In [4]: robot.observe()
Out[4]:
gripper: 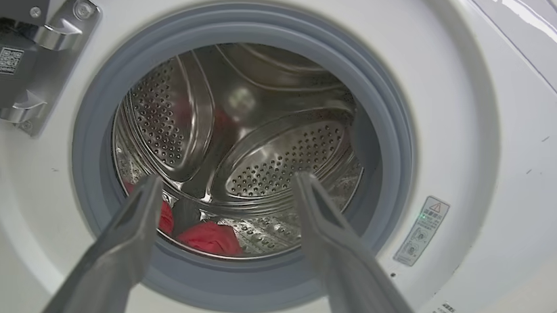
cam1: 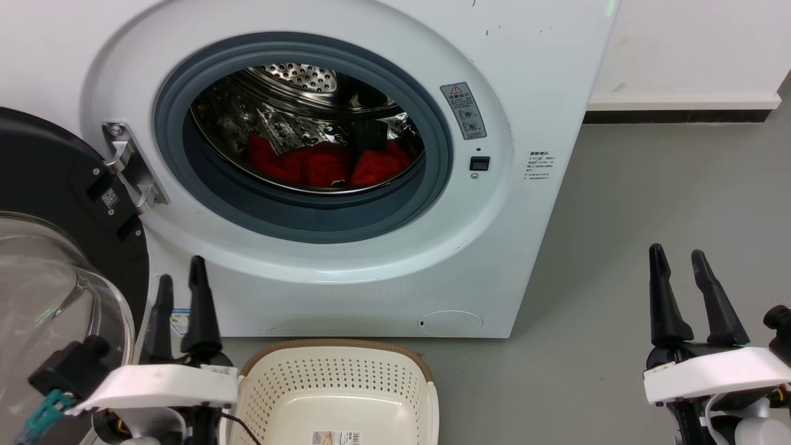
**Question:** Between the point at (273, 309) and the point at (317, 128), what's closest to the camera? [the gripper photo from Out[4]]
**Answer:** point at (273, 309)

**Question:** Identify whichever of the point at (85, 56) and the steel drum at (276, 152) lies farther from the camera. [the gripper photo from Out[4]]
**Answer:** steel drum at (276, 152)

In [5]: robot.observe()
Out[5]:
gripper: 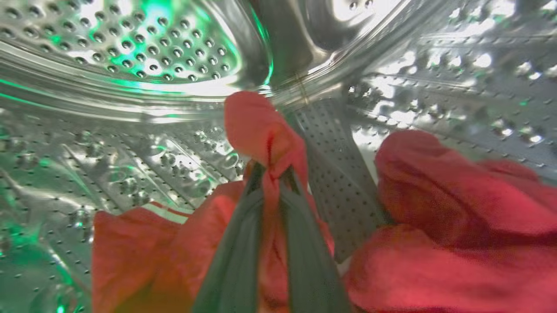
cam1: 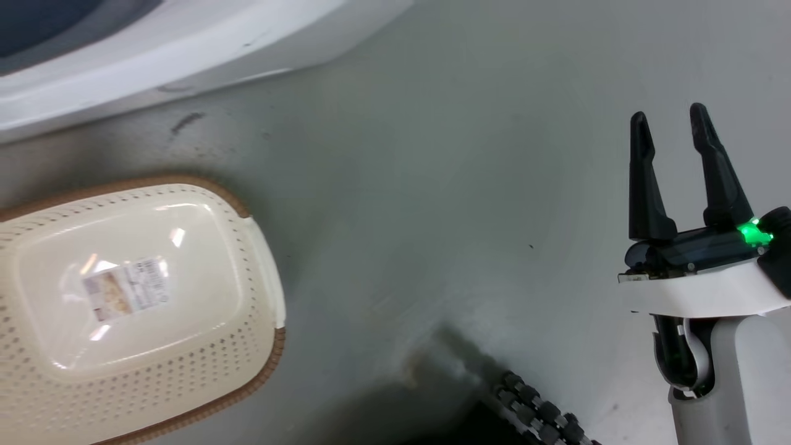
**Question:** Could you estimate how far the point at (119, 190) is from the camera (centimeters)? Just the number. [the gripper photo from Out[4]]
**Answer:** 39.8

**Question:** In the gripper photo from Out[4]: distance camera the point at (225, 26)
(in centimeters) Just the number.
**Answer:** 28.0

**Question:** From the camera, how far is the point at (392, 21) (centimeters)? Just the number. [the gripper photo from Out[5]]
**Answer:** 23.7

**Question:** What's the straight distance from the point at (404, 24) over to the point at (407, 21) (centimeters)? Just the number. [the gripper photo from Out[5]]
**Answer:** 0.4

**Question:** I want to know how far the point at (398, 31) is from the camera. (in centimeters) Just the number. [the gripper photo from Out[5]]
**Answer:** 24.0

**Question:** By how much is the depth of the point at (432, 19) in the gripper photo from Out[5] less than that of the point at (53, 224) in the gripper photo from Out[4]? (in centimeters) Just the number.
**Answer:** 11.9

